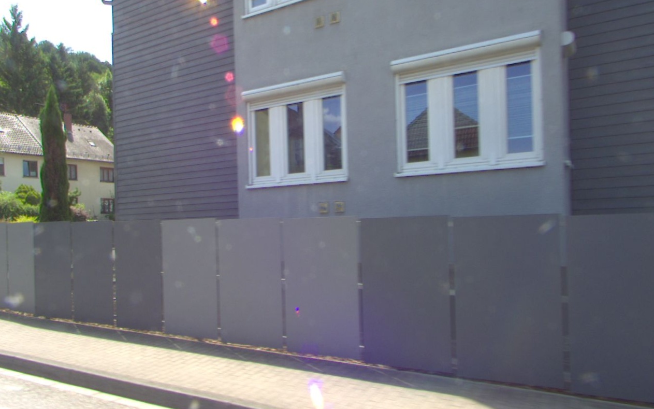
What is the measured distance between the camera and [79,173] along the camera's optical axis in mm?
42847

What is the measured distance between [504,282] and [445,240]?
0.61m

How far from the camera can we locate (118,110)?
11312mm

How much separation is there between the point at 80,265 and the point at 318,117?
160 inches

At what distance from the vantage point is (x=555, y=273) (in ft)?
14.6

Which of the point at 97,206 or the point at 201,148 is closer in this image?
the point at 201,148

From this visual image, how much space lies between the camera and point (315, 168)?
7.63 metres

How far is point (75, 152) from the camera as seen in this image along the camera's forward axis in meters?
42.8

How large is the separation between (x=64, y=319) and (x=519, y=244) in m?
6.35

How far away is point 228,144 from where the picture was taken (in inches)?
387

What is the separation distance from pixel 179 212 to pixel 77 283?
3.55m

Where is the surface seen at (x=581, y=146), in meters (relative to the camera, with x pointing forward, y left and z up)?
(7.15, -3.31, 0.72)

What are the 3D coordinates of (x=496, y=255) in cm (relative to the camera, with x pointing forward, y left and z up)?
(465, -146, -43)

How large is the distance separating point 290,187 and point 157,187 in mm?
4257

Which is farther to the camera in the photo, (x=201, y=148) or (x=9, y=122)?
(x=9, y=122)

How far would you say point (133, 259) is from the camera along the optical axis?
6536 mm

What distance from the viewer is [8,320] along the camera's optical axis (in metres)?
7.06

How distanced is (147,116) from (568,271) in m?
9.11

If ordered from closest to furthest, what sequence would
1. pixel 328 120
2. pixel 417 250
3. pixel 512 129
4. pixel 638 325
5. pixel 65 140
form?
pixel 638 325 < pixel 417 250 < pixel 512 129 < pixel 328 120 < pixel 65 140

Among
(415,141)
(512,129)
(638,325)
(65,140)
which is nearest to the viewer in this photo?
(638,325)

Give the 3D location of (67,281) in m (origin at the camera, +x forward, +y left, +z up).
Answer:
(7.13, 3.86, -1.09)

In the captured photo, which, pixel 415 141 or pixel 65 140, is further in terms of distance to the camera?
pixel 65 140

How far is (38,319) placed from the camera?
23.5ft
